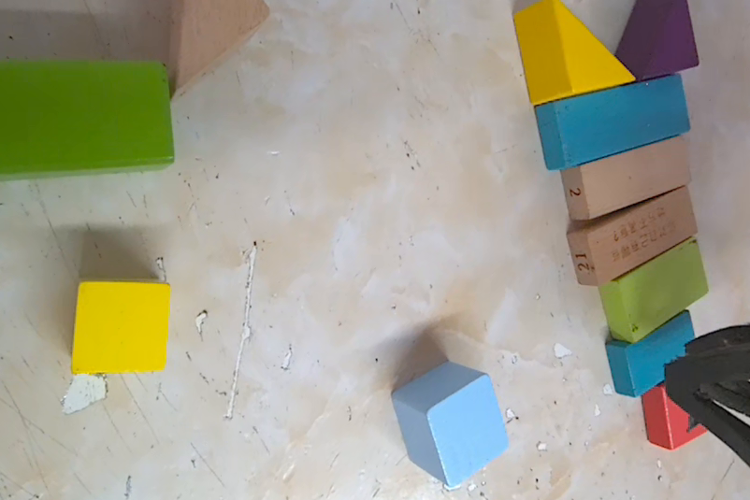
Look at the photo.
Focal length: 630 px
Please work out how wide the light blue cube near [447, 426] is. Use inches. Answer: about 1.6 in
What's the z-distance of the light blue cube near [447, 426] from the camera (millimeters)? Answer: about 230 mm
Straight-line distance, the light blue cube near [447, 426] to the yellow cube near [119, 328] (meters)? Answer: about 0.117 m
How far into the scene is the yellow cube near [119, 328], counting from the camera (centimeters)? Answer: about 18.3 cm
